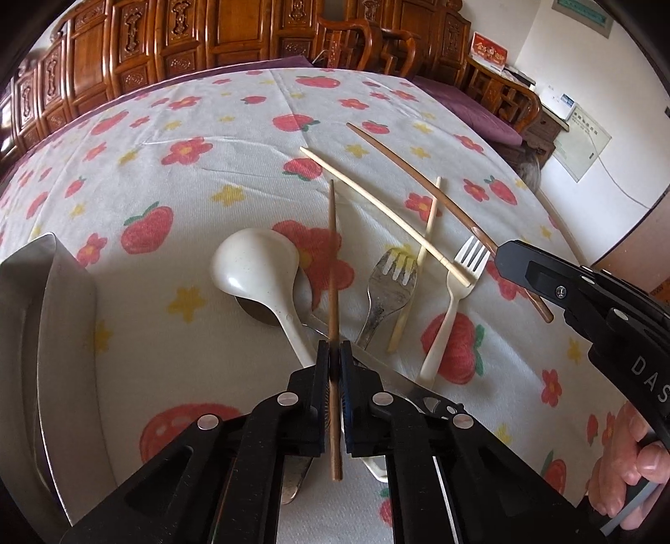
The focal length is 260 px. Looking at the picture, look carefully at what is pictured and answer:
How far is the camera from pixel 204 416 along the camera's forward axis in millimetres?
66

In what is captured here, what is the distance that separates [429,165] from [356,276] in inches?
6.97

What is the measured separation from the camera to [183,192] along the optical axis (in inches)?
7.05

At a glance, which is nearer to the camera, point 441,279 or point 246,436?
point 246,436

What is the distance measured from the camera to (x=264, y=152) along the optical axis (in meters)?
0.216

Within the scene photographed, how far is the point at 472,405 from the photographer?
13.4cm

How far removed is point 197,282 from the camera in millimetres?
146

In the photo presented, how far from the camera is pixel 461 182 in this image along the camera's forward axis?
0.247 meters

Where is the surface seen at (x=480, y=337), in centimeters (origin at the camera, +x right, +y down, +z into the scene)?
(10.3, 3.7, 15.8)

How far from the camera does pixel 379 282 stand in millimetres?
148

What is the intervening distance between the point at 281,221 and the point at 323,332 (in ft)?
0.282

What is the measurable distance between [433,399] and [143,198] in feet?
0.874

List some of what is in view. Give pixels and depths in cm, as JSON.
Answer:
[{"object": "tabletop", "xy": [168, 125], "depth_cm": 23.3}, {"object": "spoon", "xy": [256, 263], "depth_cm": 13.1}]

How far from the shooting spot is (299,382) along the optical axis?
0.091m

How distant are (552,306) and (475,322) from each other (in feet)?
0.394

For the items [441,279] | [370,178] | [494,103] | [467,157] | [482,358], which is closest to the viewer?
[482,358]

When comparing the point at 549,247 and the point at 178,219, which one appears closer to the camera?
the point at 178,219

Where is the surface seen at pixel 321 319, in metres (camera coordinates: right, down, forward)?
(-0.007, 0.020, 0.148)
